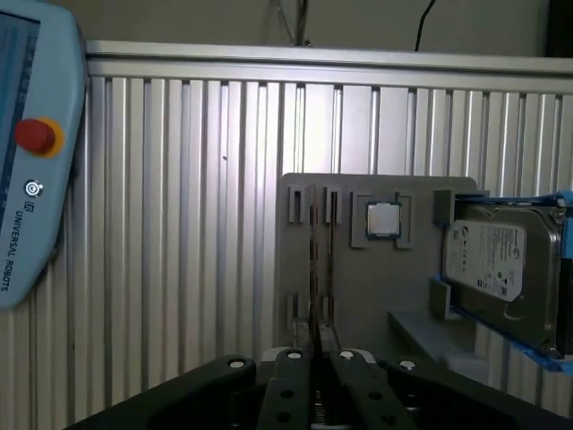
What's the actual width across the square silver processor chip at (384, 219)? Reply in plain English.

The true width of the square silver processor chip at (384, 219) is 1.3 inches.

Distance from the flat grey plastic tray at (359, 287) to the square silver processor chip at (384, 219)? Reply in plain English.

Between the square silver processor chip at (384, 219) and the flat grey plastic tray at (359, 287), the distance is 2.9 inches.

How far does the camera sit from the flat grey plastic tray at (359, 287)? Reply in plain English.

The flat grey plastic tray at (359, 287) appears at a camera distance of 14.4 inches.

How far is the pale blue teach pendant at (21, 135) from me, looking through this camera? Reply in plain English.

The pale blue teach pendant at (21, 135) lies at roughly 12.2 inches from the camera.

